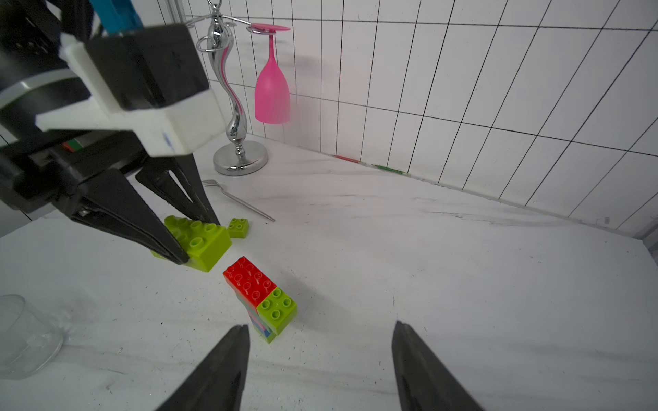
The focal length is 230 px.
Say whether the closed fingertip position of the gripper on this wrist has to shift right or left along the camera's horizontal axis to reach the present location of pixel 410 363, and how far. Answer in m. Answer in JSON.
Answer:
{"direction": "right", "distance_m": 0.031}

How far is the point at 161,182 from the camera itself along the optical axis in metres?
0.202

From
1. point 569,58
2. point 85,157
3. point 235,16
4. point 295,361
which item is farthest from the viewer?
point 235,16

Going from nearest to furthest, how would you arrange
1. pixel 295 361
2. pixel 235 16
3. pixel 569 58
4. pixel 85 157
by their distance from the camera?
pixel 85 157, pixel 295 361, pixel 569 58, pixel 235 16

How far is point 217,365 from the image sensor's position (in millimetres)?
71

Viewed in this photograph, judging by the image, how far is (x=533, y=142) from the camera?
1.485 feet

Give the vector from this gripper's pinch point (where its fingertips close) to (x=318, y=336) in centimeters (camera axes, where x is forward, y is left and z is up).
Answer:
(21.9, 0.3, -11.5)

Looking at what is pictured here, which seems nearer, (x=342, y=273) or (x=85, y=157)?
(x=85, y=157)

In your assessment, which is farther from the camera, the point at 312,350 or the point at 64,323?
the point at 64,323

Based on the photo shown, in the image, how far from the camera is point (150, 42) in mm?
87

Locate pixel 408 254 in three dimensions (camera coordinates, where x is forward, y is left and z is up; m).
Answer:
(0.411, -0.158, -0.082)

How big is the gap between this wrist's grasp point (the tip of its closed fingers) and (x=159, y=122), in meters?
0.110

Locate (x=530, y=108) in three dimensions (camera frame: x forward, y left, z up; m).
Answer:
(0.425, -0.391, 0.169)

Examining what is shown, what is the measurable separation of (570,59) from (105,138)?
2.001ft

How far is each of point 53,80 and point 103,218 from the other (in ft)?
0.270

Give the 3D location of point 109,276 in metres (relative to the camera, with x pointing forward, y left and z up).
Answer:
(0.385, 0.354, -0.110)

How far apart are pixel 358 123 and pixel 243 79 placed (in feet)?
1.218

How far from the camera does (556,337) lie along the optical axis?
310mm

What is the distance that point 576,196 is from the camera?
0.467 m

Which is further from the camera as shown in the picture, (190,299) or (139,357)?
(190,299)

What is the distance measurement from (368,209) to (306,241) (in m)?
0.155

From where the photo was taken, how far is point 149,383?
27.8cm

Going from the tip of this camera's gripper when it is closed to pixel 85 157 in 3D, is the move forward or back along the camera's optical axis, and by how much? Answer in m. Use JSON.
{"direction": "forward", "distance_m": 0.037}

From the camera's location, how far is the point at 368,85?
1.765 feet

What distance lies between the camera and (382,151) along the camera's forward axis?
0.613 meters

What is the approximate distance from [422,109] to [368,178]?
0.606 ft

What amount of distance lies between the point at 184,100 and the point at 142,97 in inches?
0.59
